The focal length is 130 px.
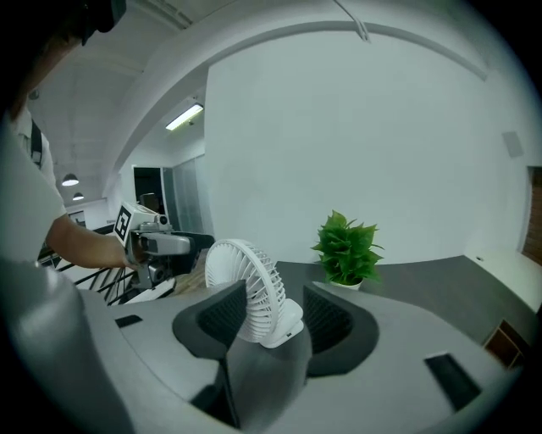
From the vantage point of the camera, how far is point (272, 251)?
0.685 metres

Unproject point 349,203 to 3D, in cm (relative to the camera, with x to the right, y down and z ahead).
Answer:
(33.3, -6.6, 51.3)

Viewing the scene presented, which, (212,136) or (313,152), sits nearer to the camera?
(313,152)

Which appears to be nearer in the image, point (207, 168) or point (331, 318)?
point (331, 318)

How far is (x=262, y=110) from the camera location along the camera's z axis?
527 millimetres

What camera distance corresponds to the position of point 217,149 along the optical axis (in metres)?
0.654

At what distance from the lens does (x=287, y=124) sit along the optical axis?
513 mm

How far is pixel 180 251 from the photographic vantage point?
151mm

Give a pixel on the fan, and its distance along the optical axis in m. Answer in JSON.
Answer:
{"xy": [250, 285], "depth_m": 0.141}

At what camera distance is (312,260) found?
62.3 cm

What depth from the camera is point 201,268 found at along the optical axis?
6.714ft

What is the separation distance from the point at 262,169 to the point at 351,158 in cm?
40.4

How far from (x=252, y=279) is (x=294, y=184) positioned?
0.501m

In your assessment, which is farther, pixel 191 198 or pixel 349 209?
pixel 191 198

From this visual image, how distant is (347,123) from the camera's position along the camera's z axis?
0.432m

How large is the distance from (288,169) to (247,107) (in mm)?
420

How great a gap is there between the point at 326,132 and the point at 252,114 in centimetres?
38.0

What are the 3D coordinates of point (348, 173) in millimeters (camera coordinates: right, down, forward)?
(321, -195, 487)
